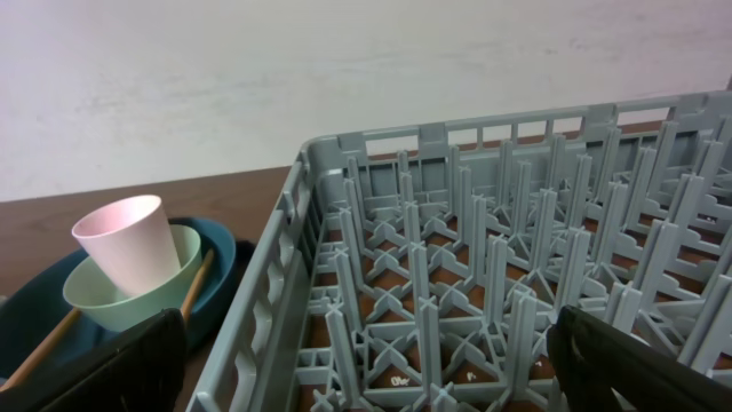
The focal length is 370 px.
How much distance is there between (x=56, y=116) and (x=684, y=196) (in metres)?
0.797

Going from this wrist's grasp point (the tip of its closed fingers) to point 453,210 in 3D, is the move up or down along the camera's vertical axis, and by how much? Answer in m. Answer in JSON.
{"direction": "up", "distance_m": 0.029}

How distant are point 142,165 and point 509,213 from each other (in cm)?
57.9

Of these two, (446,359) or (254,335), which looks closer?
(254,335)

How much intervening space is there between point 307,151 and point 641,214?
36.2cm

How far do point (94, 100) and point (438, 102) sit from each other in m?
0.530

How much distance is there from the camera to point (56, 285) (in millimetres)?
359

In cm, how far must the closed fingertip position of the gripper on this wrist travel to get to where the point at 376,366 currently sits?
18.5

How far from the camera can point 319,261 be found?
0.376 m

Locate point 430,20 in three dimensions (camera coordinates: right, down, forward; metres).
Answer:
(0.093, -0.253, 0.507)

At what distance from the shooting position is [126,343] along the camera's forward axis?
0.240 feet

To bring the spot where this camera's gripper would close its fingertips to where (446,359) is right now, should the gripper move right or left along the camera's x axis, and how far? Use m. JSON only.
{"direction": "right", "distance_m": 0.060}

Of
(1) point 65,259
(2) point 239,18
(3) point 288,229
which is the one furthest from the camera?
(2) point 239,18

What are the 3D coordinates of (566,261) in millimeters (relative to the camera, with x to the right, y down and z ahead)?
(145, 40, 262)

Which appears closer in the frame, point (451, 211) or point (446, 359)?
point (446, 359)

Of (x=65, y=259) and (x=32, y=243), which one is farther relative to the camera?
(x=32, y=243)

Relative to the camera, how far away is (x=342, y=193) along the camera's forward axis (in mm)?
461

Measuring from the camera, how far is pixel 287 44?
52.5 centimetres

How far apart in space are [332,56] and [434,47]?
145 millimetres

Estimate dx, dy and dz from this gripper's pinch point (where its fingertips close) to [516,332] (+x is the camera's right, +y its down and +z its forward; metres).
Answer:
(0.090, 0.040, 0.121)

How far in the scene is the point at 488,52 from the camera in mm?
525

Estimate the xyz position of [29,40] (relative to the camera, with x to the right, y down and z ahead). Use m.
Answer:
(-0.479, -0.235, 0.529)

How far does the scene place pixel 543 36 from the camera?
514 millimetres

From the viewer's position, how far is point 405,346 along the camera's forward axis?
275mm

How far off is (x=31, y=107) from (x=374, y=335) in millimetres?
652

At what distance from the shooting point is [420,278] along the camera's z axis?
0.858ft

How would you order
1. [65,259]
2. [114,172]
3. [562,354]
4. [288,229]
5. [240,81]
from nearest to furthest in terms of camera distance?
[562,354]
[288,229]
[65,259]
[240,81]
[114,172]
